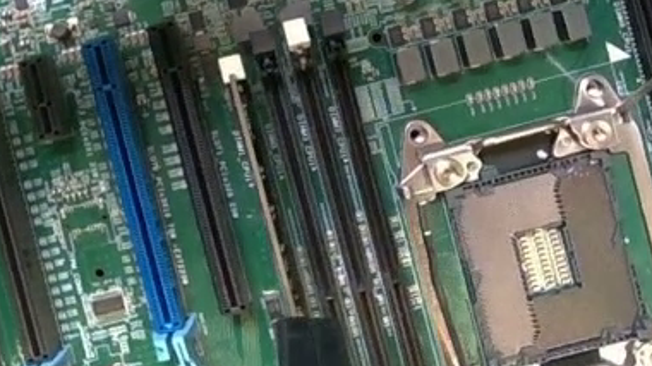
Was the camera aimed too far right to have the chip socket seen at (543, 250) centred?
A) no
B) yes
A)
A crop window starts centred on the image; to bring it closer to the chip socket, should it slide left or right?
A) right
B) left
A)
